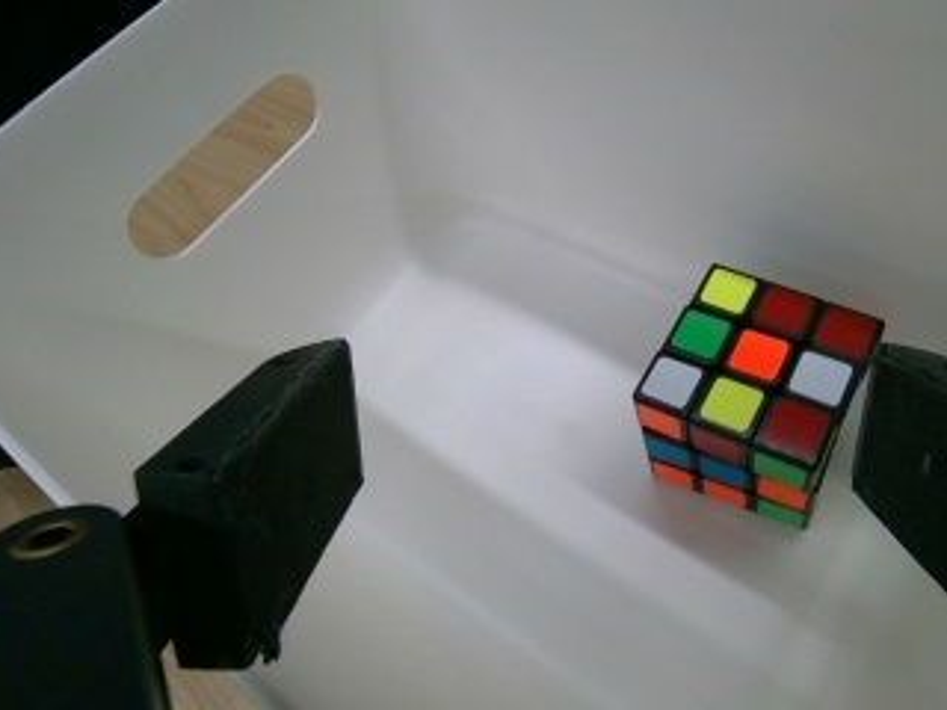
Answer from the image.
Operator: Determine whether the scrambled puzzle cube located at (753, 374) is narrower than 3cm. (yes/no)
Robot: no
Operator: Judging from the image, how far is the white plastic bin located at (910, 155) from the scrambled puzzle cube located at (753, 374)? Reply in plain English.
Robot: Straight-line distance, the white plastic bin located at (910, 155) to the scrambled puzzle cube located at (753, 374): 7.1cm.
